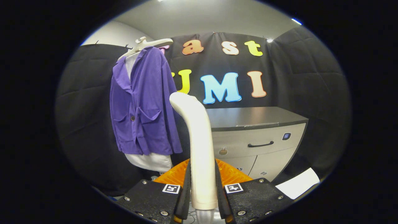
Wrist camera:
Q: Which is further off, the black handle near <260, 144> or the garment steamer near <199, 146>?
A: The black handle
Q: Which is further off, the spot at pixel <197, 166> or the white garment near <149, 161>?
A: The white garment near <149, 161>
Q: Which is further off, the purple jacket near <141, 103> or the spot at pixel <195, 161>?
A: The purple jacket near <141, 103>
